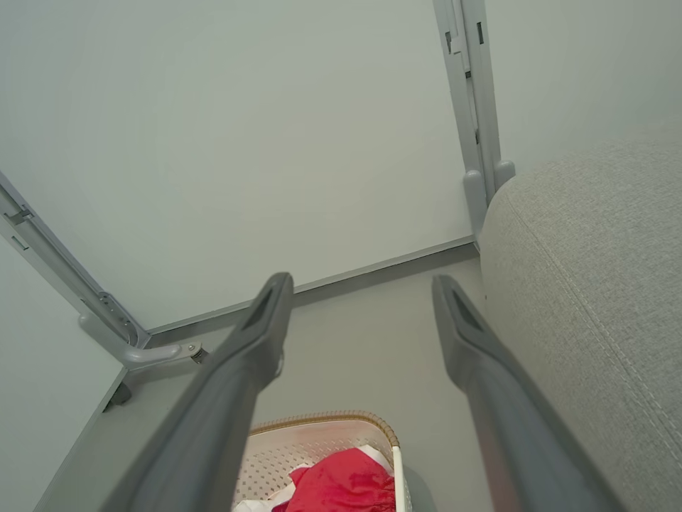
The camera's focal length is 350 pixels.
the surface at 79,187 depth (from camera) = 76.1 centimetres.
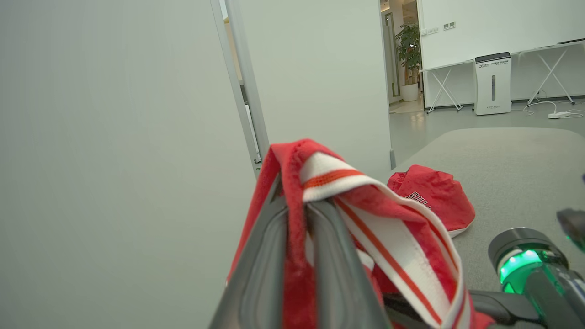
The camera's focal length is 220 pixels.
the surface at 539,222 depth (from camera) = 39.4 centimetres.
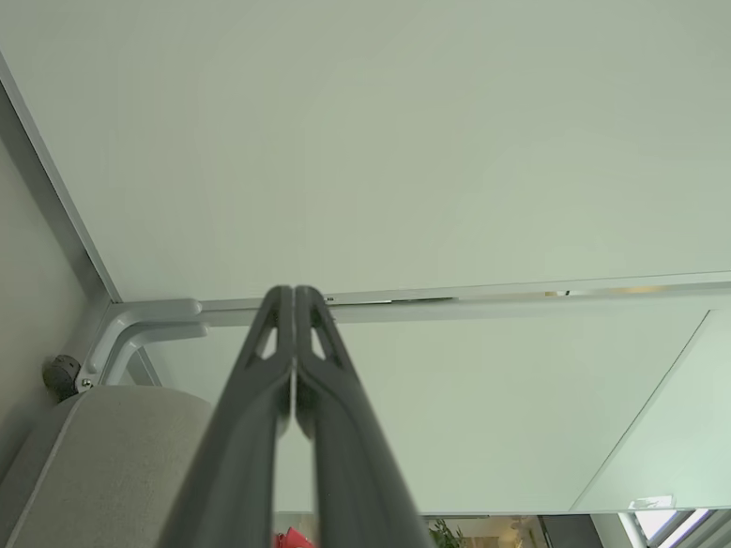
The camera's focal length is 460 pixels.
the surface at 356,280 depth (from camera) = 85.9 centimetres.
